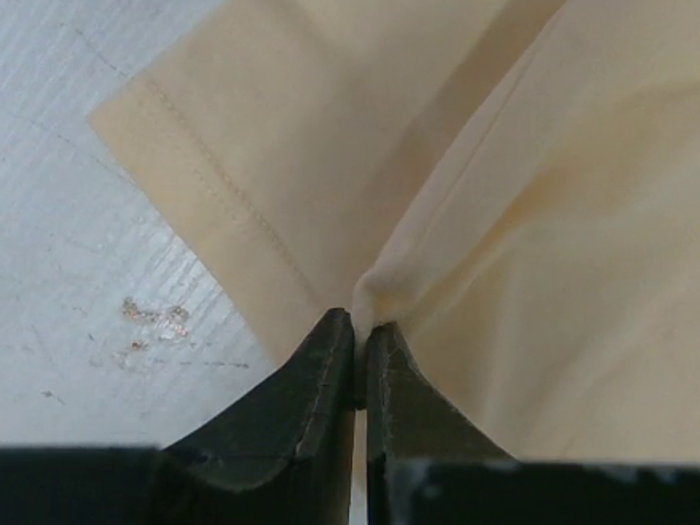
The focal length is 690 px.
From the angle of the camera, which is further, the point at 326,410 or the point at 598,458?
the point at 598,458

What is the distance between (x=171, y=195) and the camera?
0.158 metres

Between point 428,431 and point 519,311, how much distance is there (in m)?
0.079

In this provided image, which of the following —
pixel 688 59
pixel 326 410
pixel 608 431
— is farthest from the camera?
pixel 608 431

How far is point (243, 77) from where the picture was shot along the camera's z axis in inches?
5.97

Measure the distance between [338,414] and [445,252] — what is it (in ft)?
0.184

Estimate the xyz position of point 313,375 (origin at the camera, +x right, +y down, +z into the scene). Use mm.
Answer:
(-5, 17, 104)

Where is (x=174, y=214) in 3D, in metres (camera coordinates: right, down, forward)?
(-0.040, -0.011, 0.159)

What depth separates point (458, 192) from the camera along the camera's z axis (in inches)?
5.77

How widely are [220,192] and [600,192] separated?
0.085 metres

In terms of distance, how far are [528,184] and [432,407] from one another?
0.242 ft

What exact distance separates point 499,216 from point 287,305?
0.173ft

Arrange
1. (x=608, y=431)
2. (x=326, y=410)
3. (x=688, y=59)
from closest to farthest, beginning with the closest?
(x=326, y=410) → (x=688, y=59) → (x=608, y=431)

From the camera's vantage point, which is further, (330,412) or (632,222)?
(632,222)

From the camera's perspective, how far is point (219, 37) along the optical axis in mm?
150

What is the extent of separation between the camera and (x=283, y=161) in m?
0.155

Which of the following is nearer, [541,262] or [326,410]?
[326,410]

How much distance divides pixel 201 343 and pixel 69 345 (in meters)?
0.031

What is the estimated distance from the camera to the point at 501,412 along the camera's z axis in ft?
0.532

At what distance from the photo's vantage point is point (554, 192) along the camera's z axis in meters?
0.149

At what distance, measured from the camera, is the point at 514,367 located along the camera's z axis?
159 millimetres

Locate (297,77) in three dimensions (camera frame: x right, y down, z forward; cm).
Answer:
(-1.1, -4.0, 15.1)

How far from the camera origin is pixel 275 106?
15.2 cm
